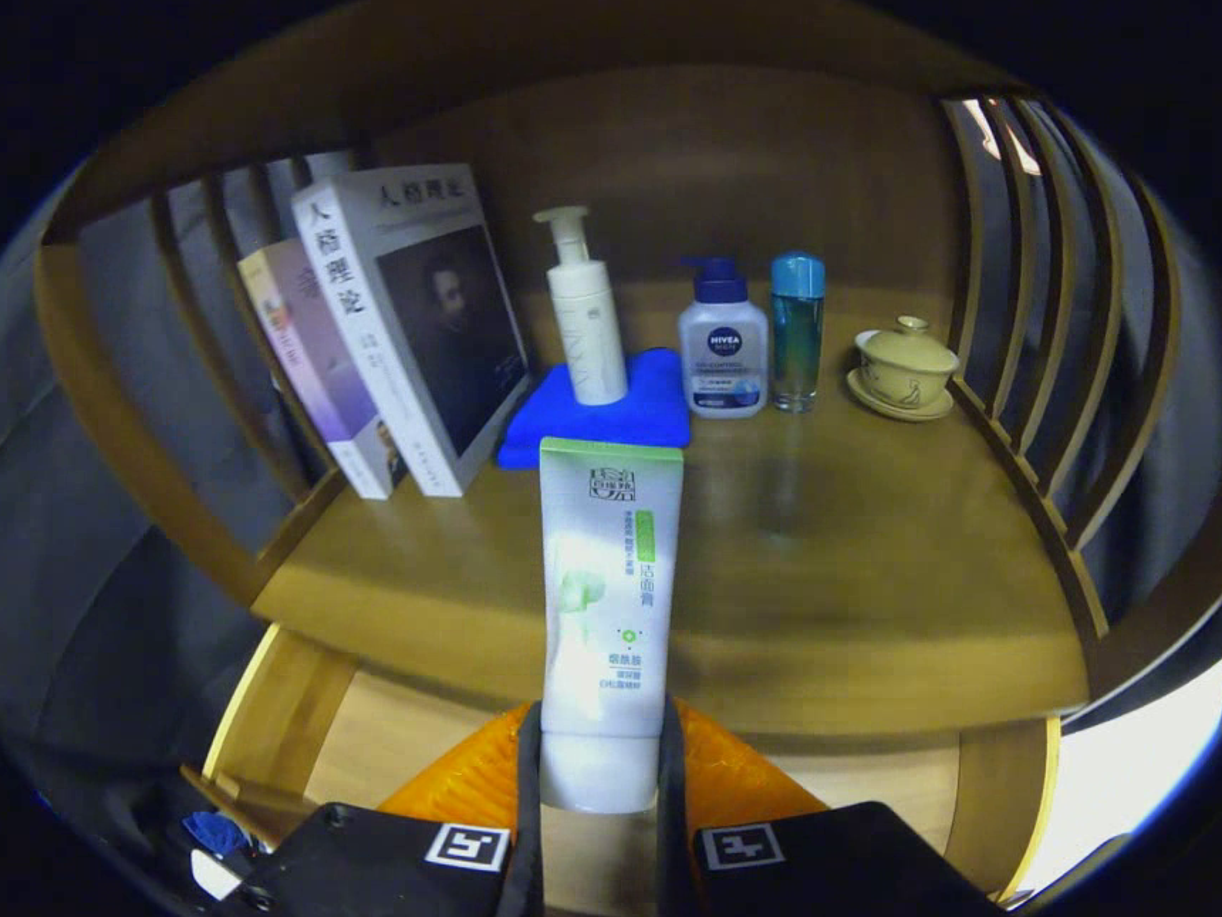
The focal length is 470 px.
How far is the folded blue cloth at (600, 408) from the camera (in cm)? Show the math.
Actual span ~ 12.7 cm
Edge pixels: (511, 421), (684, 396)
Span in the image = sqrt((684 - 511)**2 + (421 - 396)**2) = 175 px
Distance from the camera = focal length * actual span / span in the image = 470 * 12.7 / 175 = 34.1 cm
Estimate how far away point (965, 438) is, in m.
0.27
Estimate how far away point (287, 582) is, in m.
0.28
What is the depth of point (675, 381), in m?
0.35
